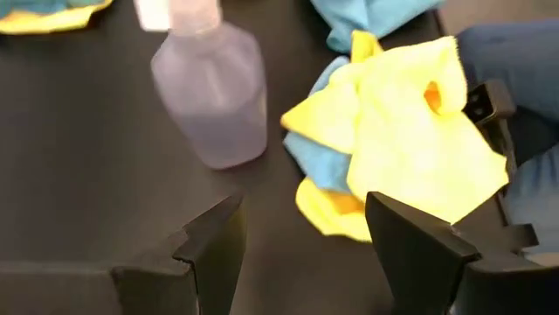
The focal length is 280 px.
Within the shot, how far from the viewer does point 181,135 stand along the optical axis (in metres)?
0.343

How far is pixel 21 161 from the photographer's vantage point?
326mm

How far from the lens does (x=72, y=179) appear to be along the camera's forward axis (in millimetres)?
323

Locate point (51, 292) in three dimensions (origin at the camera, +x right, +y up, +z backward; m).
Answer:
(-0.029, -0.016, -0.035)

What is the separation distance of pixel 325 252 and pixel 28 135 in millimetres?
377

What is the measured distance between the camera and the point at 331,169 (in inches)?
11.47

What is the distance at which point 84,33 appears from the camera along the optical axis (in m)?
0.381

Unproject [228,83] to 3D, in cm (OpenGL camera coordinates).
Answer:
(-4.1, 6.0, -21.9)

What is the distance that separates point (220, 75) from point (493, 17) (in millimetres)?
1856

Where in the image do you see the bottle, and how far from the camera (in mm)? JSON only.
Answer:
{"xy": [214, 87], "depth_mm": 216}

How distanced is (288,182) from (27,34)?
40.3cm

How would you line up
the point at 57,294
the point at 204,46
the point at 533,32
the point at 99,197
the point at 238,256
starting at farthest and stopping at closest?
the point at 533,32 > the point at 99,197 > the point at 204,46 > the point at 238,256 > the point at 57,294

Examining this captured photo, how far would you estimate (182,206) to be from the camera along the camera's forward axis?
319 mm

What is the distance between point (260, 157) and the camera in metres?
0.340

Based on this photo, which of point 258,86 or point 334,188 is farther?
point 334,188

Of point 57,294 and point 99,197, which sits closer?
point 57,294

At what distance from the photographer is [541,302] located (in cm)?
4.2
